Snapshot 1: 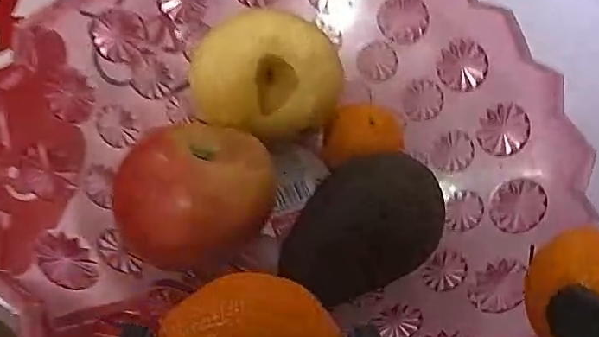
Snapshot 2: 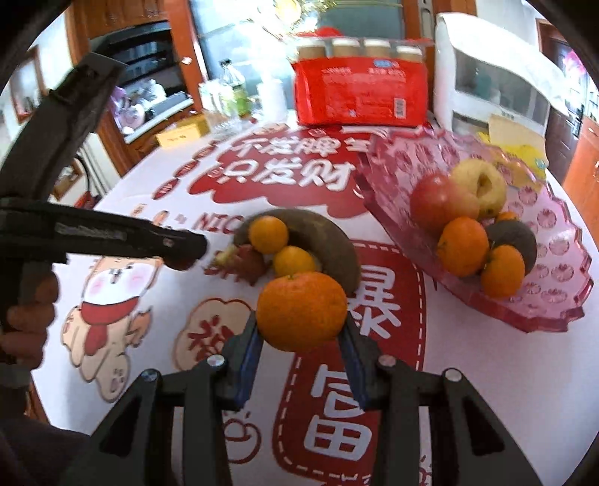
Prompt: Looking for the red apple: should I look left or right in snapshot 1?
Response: left

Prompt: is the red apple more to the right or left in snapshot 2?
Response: right

